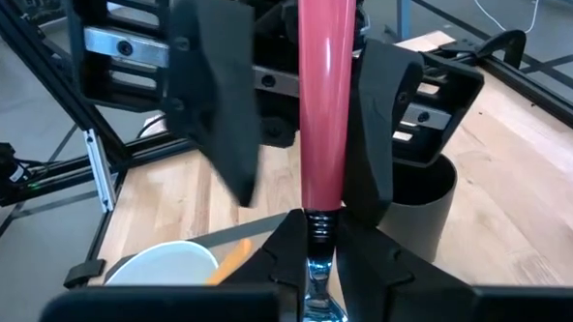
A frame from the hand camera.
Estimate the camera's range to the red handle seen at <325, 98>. 0.09m
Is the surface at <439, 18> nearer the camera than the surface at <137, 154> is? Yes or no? no
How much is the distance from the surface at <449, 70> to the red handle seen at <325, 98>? 0.08m
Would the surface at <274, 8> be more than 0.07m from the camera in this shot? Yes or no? yes
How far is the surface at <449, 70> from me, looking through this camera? 0.14m
